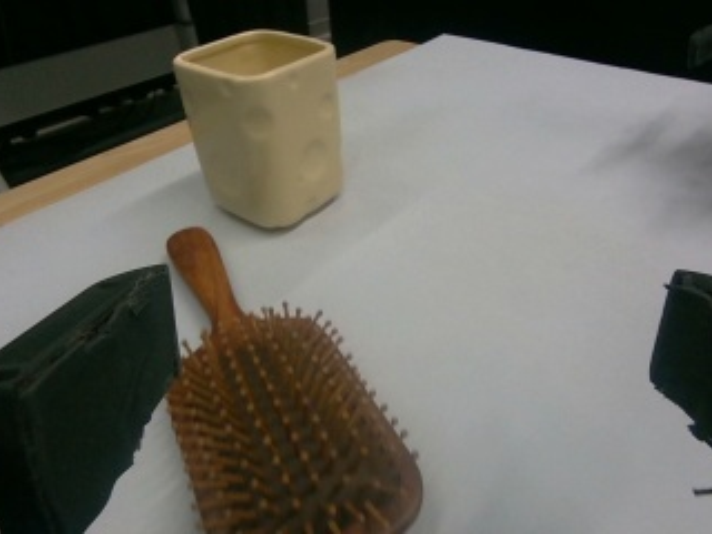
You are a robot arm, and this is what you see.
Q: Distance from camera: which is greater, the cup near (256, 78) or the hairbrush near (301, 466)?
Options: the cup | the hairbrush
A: the cup
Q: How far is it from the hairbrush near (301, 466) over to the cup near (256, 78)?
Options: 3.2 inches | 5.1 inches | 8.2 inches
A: 8.2 inches
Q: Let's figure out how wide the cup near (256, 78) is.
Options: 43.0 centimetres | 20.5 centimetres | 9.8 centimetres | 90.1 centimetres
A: 9.8 centimetres
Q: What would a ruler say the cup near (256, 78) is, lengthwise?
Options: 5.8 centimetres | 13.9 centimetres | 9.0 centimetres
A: 13.9 centimetres
